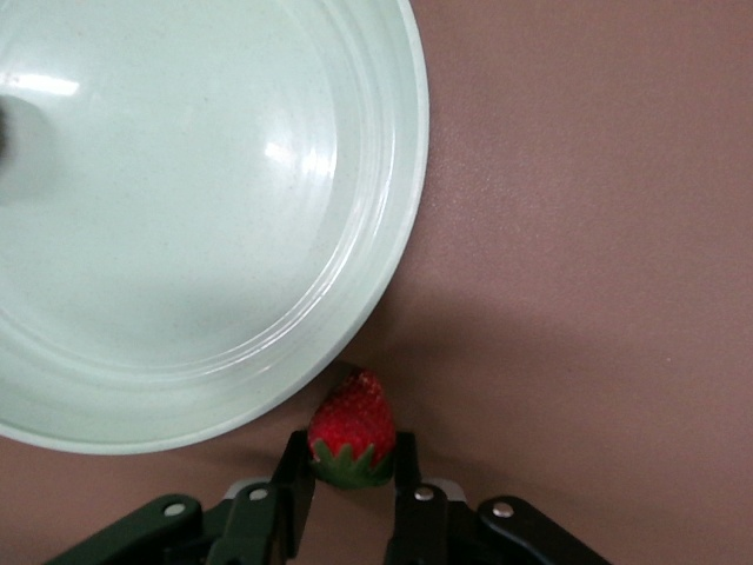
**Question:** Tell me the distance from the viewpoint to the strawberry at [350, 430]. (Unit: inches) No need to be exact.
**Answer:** It's about 5 inches away.

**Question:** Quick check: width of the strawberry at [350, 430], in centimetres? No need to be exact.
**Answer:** Something like 3 centimetres.

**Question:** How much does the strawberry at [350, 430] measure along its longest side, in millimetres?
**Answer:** Approximately 38 millimetres.

